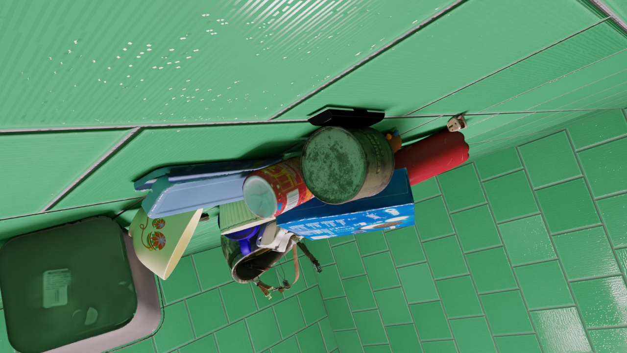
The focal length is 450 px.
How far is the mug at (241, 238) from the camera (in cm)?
94.4
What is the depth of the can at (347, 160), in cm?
53.9
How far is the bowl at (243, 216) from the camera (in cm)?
84.8
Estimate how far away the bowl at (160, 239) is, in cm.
64.0
